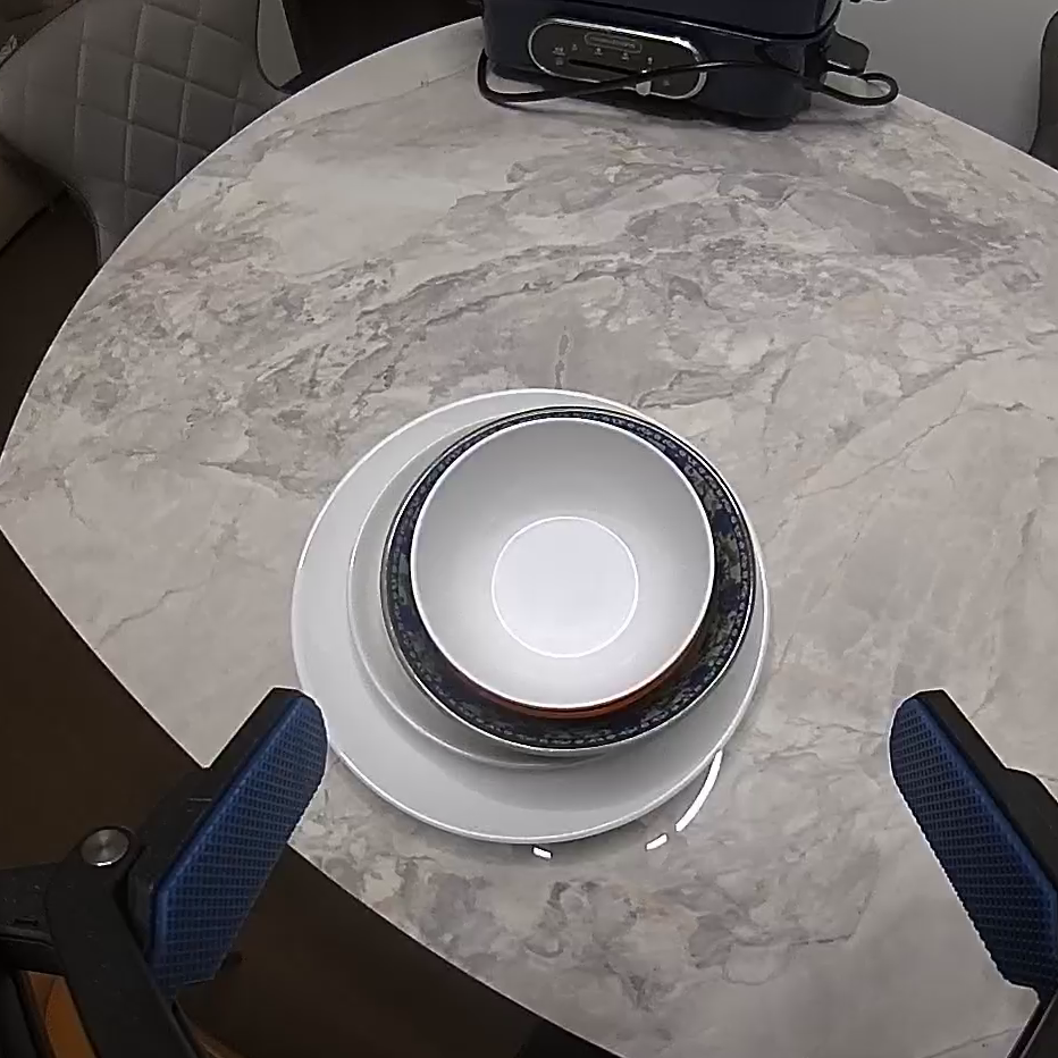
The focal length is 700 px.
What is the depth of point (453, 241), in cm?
45.4
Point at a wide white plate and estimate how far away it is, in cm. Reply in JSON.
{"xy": [538, 799], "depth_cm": 27.4}
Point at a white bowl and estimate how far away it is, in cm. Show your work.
Location: (563, 547)
Endpoints: (457, 459), (668, 670)
Span in pixels = sqrt((668 - 457)**2 + (670 - 459)**2) = 298 px
Actual span ~ 11.2 cm
Distance = focal length * actual span / span in pixels = 700 * 11.2 / 298 = 26.3 cm
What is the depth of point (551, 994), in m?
0.25
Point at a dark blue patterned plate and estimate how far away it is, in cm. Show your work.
Location: (696, 671)
Endpoints: (430, 468), (708, 690)
Span in pixels = sqrt((708 - 430)**2 + (690 - 468)**2) = 356 px
Actual span ~ 13.5 cm
Distance = focal length * actual span / span in pixels = 700 * 13.5 / 356 = 26.5 cm
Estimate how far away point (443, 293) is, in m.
0.43
